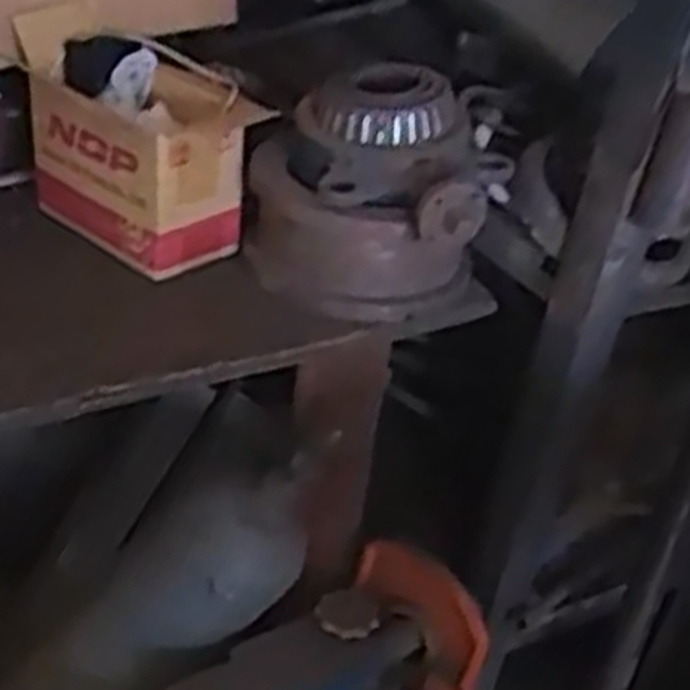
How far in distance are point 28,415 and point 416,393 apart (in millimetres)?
757

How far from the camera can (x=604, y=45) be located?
4.364 feet

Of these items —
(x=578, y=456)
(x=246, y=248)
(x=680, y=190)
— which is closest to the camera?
(x=680, y=190)

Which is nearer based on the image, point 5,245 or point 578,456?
point 5,245

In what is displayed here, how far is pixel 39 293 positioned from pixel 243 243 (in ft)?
0.940

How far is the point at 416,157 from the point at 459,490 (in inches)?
26.24

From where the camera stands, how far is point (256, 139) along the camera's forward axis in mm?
1145

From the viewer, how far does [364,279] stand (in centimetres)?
113.1

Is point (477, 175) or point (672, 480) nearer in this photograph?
point (477, 175)

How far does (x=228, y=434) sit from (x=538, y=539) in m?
0.401

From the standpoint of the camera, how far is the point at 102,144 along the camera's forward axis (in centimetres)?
112.9

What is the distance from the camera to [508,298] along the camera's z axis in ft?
4.194

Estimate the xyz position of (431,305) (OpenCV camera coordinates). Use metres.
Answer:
(0.077, -0.034, 1.124)

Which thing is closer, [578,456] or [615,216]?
[615,216]

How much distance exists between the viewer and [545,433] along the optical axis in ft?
5.039

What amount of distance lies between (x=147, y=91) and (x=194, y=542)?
1.451 ft

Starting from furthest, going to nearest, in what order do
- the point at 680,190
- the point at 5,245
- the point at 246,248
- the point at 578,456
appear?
1. the point at 578,456
2. the point at 5,245
3. the point at 246,248
4. the point at 680,190

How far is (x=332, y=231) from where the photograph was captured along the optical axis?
1088 mm

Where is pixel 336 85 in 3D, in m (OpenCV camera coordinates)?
(-0.012, -0.242, 1.165)

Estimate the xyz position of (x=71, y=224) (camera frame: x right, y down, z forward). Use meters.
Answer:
(-0.284, -0.124, 1.227)

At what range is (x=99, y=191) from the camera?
116.9 centimetres

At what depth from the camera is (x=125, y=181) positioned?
3.713 feet

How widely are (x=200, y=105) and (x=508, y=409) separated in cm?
61.5
